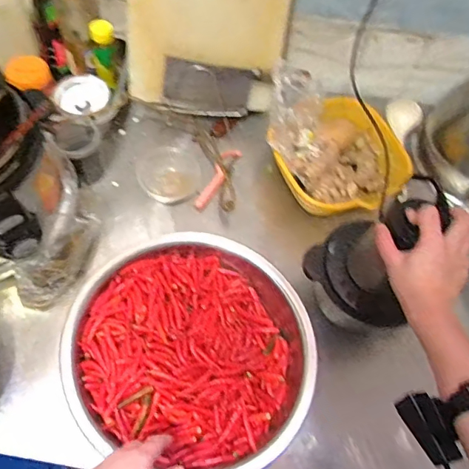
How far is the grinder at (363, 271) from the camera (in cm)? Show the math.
Edges: (318, 306), (451, 216)
Actual span: about 21.6 cm
Span in pixels = sqrt((451 - 318)^2 + (306 - 216)^2) = 161 px
Focal length: about 460 px
Depth = focal length * actual span / span in pixels = 460 * 21.6 / 161 = 61.7 cm
